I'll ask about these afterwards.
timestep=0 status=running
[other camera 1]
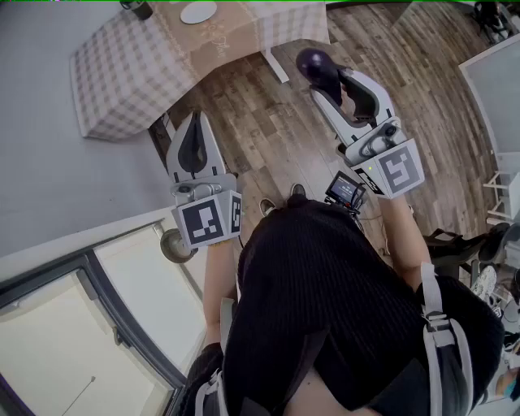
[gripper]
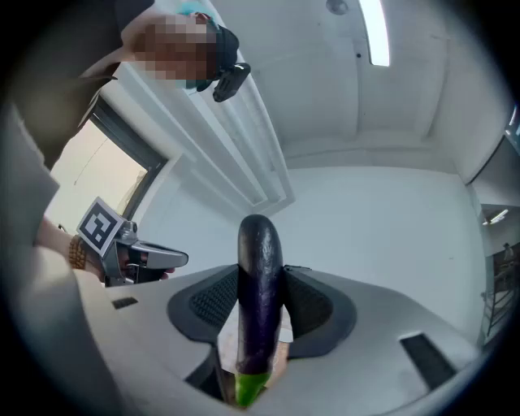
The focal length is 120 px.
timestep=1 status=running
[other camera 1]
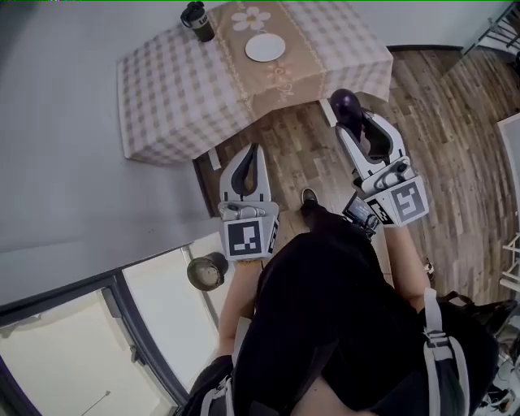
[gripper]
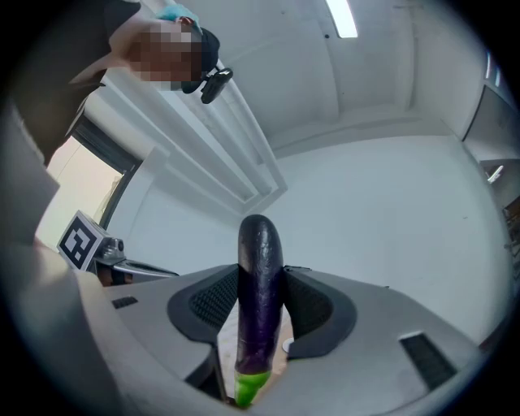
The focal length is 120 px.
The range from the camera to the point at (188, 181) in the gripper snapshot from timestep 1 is 91 cm.
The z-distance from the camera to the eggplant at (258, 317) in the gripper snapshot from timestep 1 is 8 cm.
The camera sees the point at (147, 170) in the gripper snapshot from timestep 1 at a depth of 61 cm.
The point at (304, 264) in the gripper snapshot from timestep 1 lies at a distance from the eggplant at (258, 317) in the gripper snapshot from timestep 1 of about 101 cm.
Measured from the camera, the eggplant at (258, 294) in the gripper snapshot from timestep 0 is 9 cm away.
